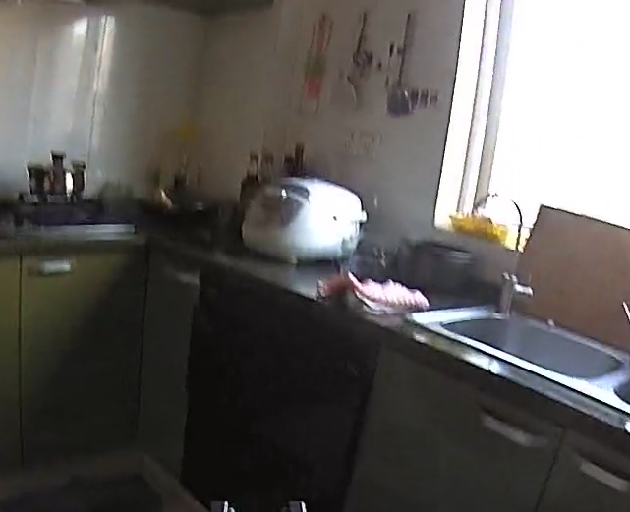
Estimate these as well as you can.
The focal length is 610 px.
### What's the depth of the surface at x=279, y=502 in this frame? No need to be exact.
4 ft from the camera.

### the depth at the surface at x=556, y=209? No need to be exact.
It's 5 ft away.

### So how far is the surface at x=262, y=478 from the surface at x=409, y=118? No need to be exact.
Around 4 ft.

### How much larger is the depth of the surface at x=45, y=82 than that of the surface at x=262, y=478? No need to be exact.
It's 2 ft farther away.

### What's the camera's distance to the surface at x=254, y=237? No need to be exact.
The depth is 5 ft.

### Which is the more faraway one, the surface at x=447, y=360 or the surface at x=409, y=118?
The surface at x=409, y=118 is more distant.

